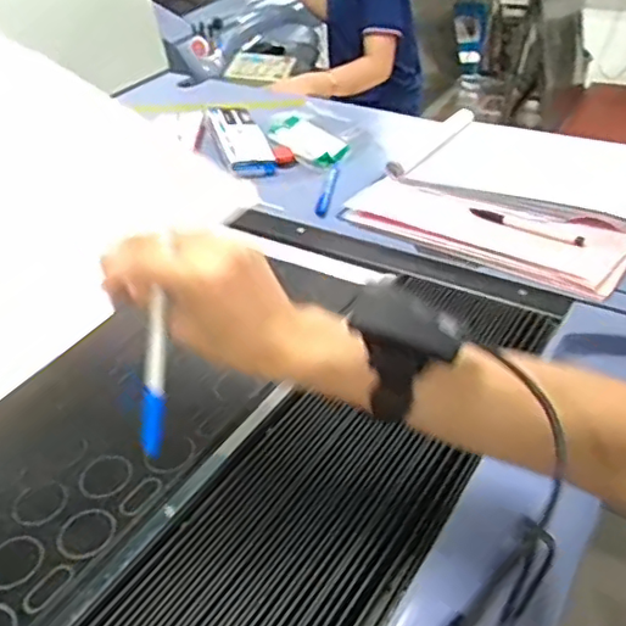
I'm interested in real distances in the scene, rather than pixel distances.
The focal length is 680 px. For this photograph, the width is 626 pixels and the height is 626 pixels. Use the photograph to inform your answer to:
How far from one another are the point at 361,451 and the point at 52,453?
0.28 meters

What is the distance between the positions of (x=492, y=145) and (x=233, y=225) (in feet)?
1.51

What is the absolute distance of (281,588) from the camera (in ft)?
1.57

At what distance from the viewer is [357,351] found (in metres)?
0.43

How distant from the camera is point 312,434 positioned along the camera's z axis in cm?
47.5

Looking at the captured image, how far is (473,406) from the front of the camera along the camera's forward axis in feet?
1.35

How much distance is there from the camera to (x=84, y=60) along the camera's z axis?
1.25 meters

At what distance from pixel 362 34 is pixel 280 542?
173.2cm

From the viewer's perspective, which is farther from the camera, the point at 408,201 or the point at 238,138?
the point at 238,138

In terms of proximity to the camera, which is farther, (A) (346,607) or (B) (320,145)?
(B) (320,145)

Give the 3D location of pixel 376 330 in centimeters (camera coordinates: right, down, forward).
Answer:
(3.9, 1.1, 40.9)

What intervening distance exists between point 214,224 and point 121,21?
0.62 m

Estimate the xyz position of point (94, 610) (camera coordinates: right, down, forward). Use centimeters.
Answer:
(-14.7, 20.0, 46.3)

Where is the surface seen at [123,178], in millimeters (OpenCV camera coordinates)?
(-175, -125, 633)

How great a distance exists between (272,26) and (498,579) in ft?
7.74

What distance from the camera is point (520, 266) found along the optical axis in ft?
2.33

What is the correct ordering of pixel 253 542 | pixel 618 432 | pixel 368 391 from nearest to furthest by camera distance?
pixel 618 432, pixel 368 391, pixel 253 542

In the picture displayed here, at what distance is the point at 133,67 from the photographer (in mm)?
1296

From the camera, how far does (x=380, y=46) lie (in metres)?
1.79

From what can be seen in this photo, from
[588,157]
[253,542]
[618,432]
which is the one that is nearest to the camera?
[618,432]

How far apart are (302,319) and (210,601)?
207 millimetres

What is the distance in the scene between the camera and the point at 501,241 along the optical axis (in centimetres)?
75.8

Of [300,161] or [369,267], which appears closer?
[369,267]
